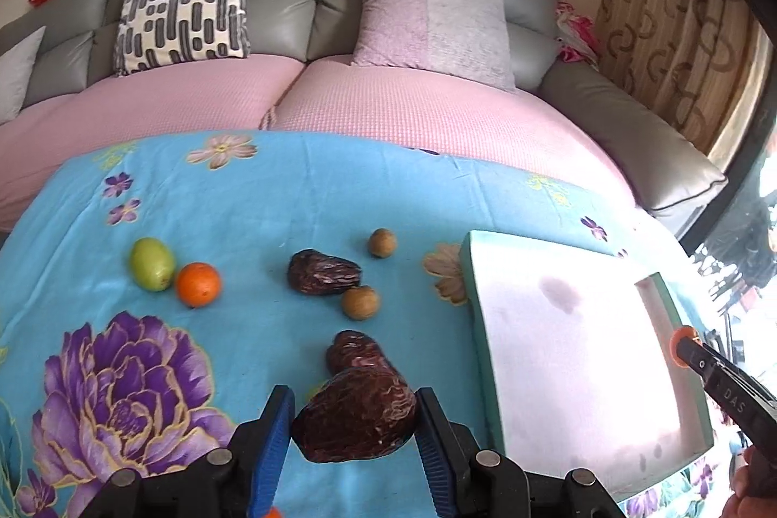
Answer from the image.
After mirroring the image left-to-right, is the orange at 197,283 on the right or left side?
right

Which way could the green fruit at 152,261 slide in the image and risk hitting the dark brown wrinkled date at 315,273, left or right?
right

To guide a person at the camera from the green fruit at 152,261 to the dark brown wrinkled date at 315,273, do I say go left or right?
right

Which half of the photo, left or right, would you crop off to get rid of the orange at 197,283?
left

